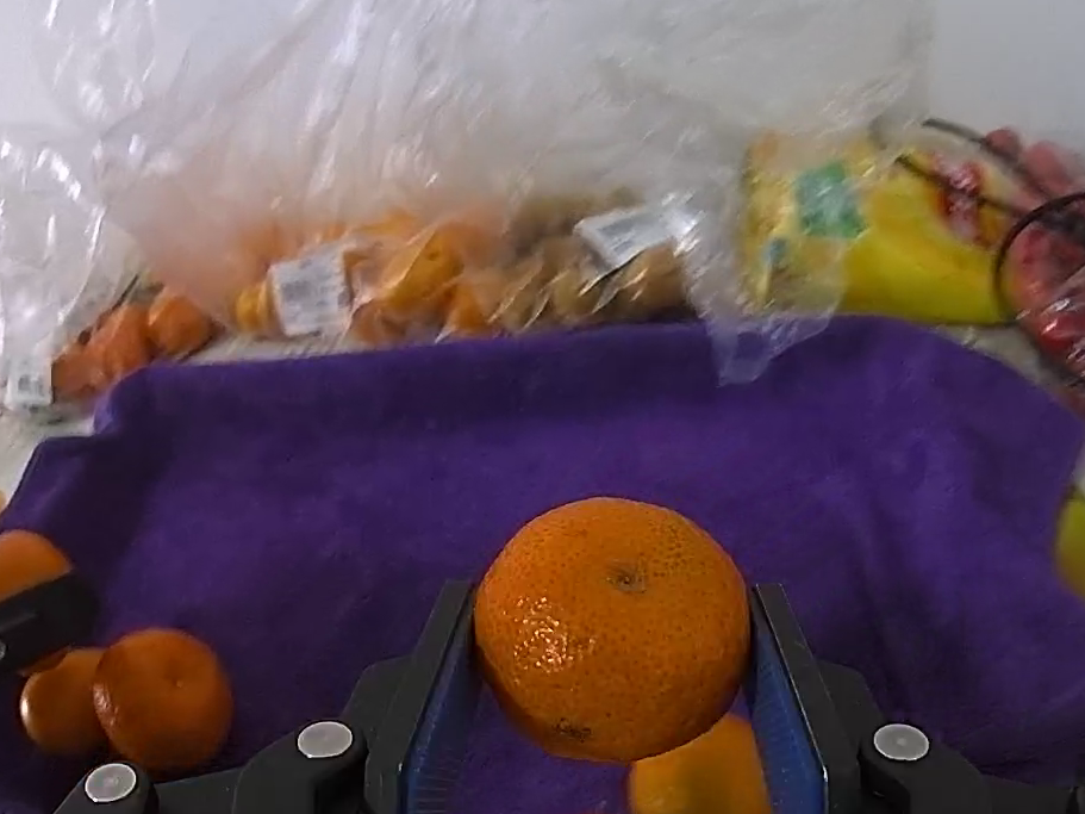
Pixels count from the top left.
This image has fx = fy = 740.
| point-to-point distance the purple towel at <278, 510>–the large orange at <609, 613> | 20.1 cm |
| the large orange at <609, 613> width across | 4.0 cm |
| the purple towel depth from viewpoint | 25.5 cm |
